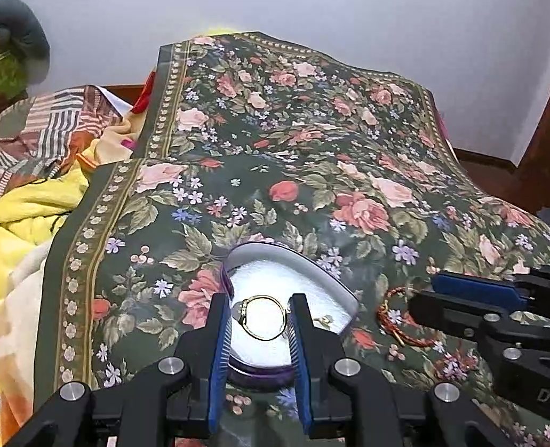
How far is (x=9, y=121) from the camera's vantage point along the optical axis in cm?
70.6

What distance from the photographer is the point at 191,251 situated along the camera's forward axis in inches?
10.16

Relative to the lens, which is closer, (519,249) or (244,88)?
(519,249)

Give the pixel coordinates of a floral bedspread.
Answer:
[367, 156]

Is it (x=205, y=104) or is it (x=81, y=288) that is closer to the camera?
(x=81, y=288)

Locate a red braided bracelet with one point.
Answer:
[393,313]

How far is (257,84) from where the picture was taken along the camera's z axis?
0.653 metres

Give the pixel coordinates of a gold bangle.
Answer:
[264, 317]

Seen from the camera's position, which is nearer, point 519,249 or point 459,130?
point 519,249

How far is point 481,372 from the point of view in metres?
0.219

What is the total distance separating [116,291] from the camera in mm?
213

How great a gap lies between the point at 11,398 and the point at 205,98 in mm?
533

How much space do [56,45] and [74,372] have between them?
160.0cm

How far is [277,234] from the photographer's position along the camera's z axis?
0.933ft

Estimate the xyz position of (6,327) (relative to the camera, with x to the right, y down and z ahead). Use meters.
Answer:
(-0.225, 0.089, 0.196)

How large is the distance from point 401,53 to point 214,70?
1241 millimetres

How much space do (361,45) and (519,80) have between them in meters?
1.151

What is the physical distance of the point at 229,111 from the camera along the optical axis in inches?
22.42

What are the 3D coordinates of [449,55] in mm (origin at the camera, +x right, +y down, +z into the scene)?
(953, -897, 1415)

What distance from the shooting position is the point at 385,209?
1.048 feet
